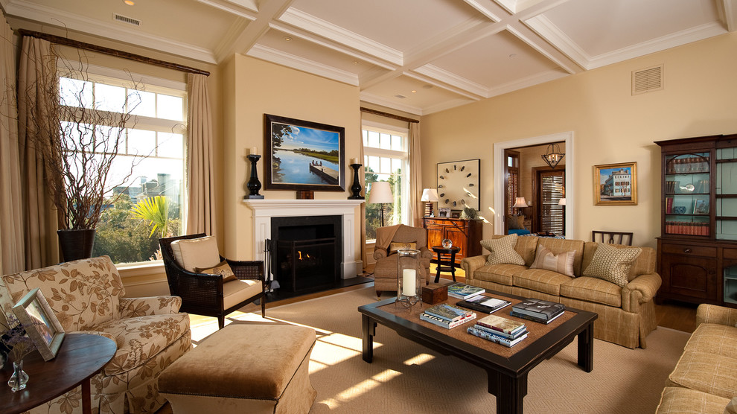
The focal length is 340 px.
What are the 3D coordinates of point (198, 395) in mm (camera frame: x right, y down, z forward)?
(-832, 920, 1650)

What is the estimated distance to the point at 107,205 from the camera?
385cm

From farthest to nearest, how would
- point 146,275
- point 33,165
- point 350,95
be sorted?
point 350,95 > point 146,275 > point 33,165

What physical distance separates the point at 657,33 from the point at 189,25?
5.55 meters

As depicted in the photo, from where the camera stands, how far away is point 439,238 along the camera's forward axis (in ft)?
21.2

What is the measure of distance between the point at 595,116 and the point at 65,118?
6.57 meters

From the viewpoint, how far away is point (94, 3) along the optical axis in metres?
3.38

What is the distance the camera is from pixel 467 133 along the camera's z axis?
21.3 ft

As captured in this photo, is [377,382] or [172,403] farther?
[377,382]

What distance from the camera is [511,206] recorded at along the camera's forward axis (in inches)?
365

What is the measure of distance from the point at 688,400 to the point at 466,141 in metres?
5.48

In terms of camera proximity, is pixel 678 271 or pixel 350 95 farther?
pixel 350 95

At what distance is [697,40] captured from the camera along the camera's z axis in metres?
4.00

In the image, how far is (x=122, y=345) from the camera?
197 centimetres

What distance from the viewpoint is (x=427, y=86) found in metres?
5.74

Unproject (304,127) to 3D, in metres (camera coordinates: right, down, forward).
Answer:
(-0.93, -1.16, 4.95)

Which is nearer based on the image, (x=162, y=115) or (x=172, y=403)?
(x=172, y=403)

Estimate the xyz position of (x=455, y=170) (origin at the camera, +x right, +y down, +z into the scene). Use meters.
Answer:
(1.71, -0.71, 6.59)

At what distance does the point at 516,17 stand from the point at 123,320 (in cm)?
440

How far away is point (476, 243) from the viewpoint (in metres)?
6.12

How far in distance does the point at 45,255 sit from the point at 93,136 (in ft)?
4.44

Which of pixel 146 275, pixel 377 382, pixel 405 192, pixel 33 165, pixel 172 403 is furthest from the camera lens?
pixel 405 192

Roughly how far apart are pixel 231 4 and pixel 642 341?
15.7 feet
